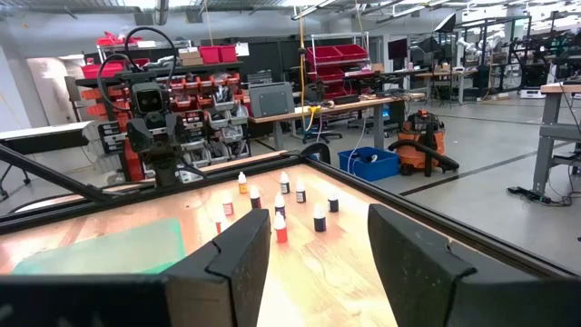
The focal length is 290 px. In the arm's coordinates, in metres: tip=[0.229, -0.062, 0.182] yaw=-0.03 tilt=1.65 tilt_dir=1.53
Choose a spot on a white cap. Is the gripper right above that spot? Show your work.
White cap: pixel (279, 219)
Where the gripper would land: below the image
Error right in the image ≈ -0.049 m
Error up in the image ≈ 0.316 m
Image right, in the arm's axes = (cos(yaw), sin(yaw)) = (cos(-0.03), sin(-0.03)) = (1.000, -0.030)
Image up, in the arm's axes = (-sin(yaw), cos(yaw)) = (0.030, 1.000)
Move = error right · image right + error up · image up = -0.049 · (1.000, -0.030) + 0.316 · (0.030, 1.000) = (-0.040, 0.317) m
Goal = tip + move = (0.229, -0.062) + (-0.040, 0.317) = (0.189, 0.255) m
Distance to move = √((-0.040)² + 0.317²) = 0.320 m
Lined up (within 0.02 m)? 0.320 ≥ 0.02, so no
